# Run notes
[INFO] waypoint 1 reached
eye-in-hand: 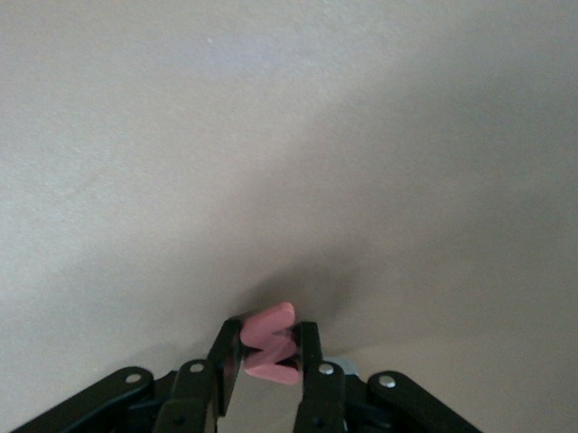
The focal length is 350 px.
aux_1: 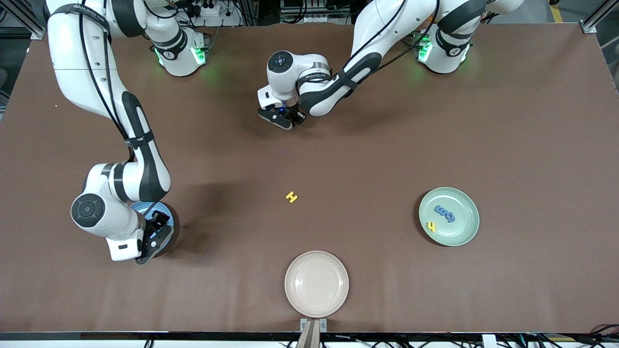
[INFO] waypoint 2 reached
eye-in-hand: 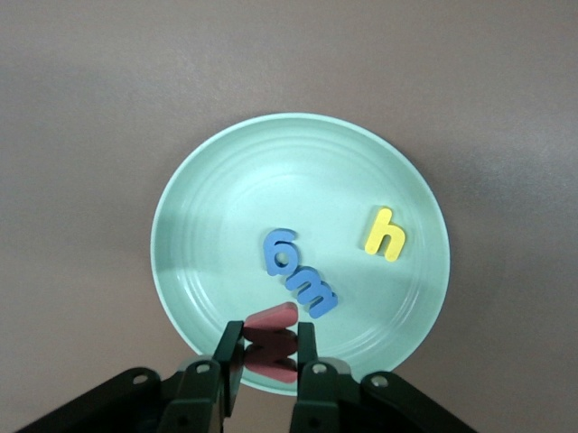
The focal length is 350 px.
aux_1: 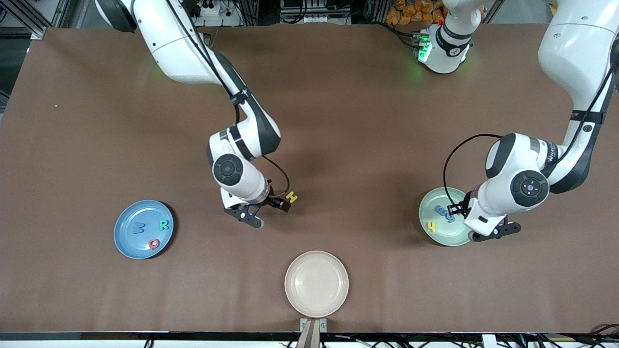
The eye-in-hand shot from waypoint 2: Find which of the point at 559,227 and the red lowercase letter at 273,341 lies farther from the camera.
point at 559,227

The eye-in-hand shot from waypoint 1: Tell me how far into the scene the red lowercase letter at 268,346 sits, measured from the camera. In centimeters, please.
14.5

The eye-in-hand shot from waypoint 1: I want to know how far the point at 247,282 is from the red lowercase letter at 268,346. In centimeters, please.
2.8

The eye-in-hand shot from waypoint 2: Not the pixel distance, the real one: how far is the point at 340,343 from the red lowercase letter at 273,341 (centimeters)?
13.2

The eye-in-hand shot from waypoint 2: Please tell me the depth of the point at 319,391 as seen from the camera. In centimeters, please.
10.4

